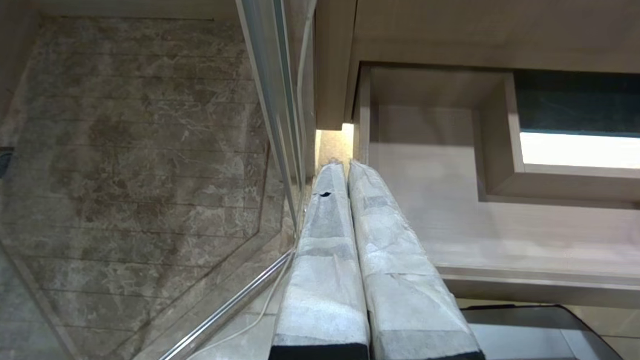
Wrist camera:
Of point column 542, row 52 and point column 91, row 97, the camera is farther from point column 91, row 97.
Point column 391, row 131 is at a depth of 76.8 centimeters.
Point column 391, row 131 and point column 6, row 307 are 87.6 centimeters apart.
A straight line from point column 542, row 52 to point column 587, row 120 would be 32.3 centimeters long.
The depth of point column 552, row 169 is 63.6 centimeters.
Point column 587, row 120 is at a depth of 83.2 centimeters.
